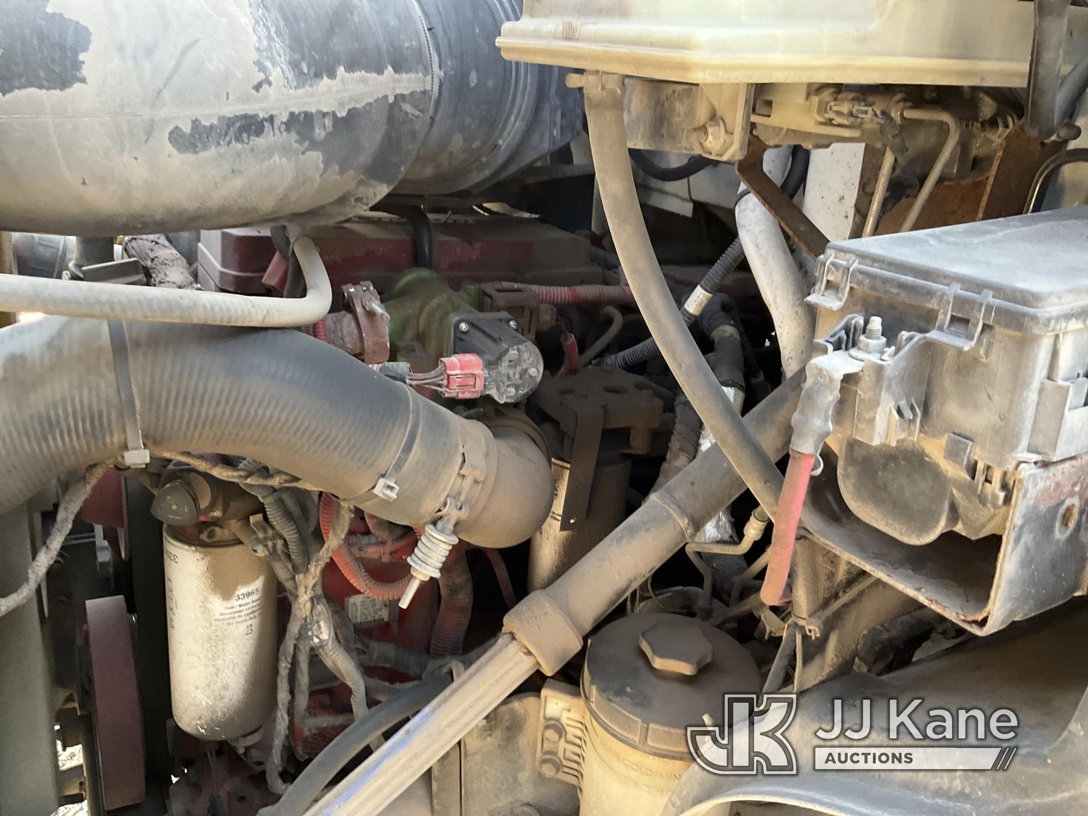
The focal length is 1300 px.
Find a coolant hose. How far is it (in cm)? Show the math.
Position in the image: (663, 303)
Opposite edges: (585, 91), (771, 515)
Size in the image = sqrt((771 - 585)^2 + (515 - 91)^2) = 463 px
Real size: about 45.1 cm
Depth = focal length * real size / size in the image = 1300 * 45.1 / 463 = 126.6 cm
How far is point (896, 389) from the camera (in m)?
1.009
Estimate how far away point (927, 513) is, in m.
1.044
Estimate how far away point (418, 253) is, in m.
1.787
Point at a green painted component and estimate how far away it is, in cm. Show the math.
Position in the image: (425, 313)
Opposite edges: (398, 358), (443, 279)
Size in the image = sqrt((443 - 398)^2 + (358 - 279)^2) = 91 px
Real size: about 11.7 cm
Depth = focal length * real size / size in the image = 1300 * 11.7 / 91 = 167.1 cm
